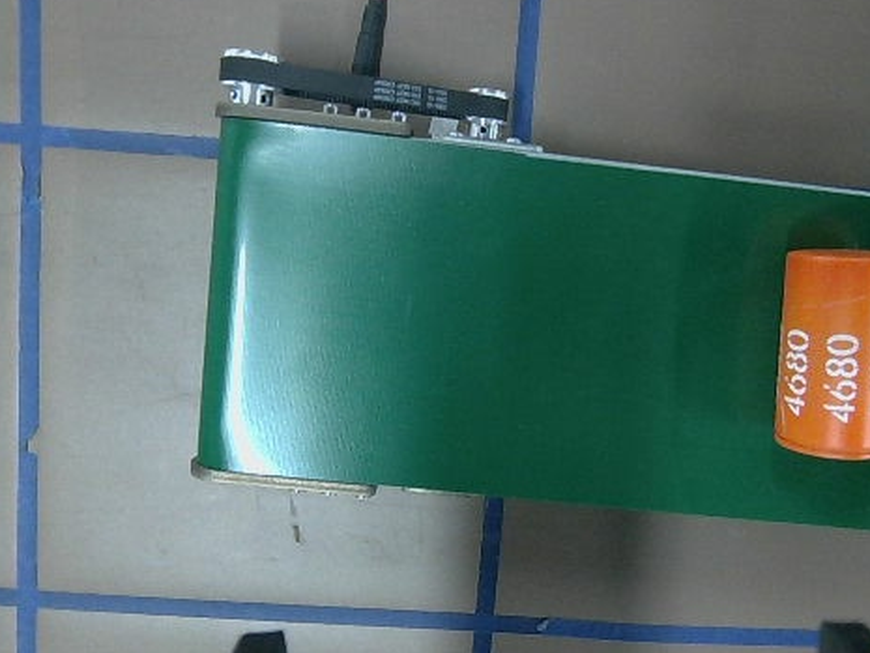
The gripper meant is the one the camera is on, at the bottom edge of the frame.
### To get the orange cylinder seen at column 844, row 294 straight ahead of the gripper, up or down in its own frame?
up

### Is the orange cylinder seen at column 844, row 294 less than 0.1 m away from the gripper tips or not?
no

